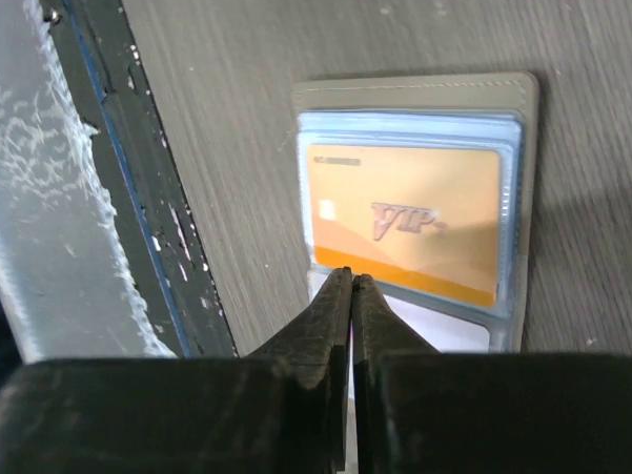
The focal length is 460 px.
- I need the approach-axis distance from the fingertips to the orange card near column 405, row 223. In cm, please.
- about 2.9 cm
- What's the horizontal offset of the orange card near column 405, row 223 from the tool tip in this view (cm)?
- right by 2.0 cm
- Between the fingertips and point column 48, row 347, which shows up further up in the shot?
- the fingertips
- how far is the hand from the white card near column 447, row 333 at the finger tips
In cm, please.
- about 4.8 cm
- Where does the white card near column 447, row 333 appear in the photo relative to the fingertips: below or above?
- below
